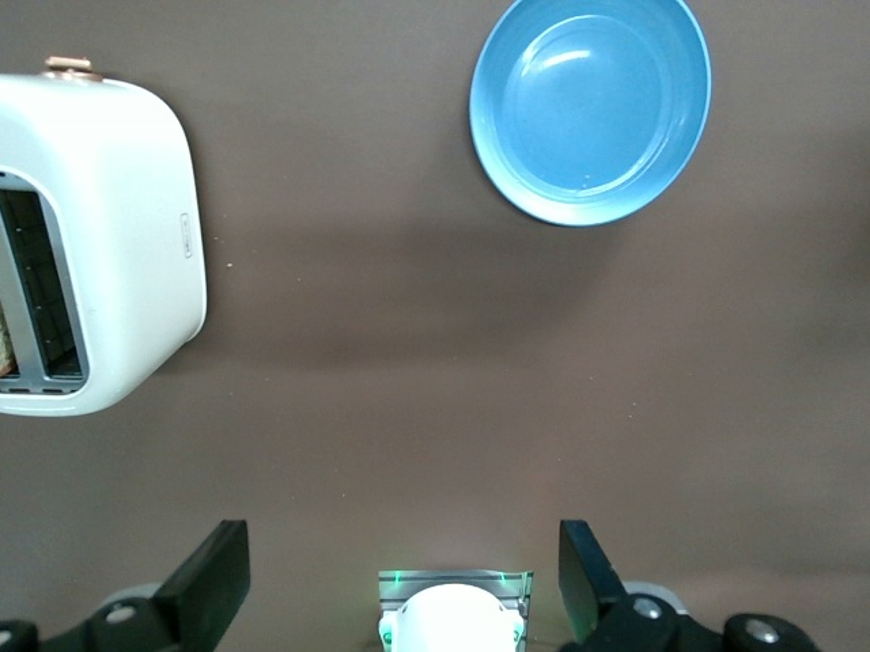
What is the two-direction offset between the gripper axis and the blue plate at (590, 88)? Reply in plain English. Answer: Move 137 millimetres to the right and 243 millimetres up.
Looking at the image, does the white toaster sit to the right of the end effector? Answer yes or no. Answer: No
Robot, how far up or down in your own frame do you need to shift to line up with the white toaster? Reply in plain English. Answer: That's 105 millimetres up, gripper frame.
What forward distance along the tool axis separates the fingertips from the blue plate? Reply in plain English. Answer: 301 millimetres forward.
